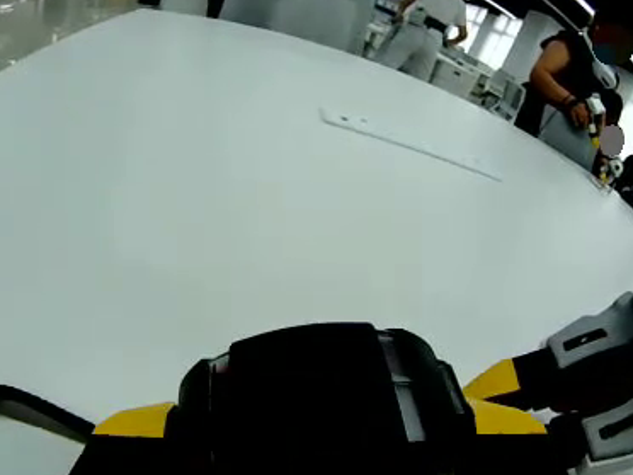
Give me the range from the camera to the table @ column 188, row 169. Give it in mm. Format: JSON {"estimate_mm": 268}
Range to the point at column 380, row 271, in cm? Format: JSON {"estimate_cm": 25.0}
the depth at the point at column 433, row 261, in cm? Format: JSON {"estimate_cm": 28.2}
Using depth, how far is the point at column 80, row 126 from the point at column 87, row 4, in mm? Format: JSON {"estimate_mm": 4825}
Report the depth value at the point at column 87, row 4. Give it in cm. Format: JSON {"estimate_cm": 310.8}
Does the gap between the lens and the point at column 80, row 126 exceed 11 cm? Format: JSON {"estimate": true}
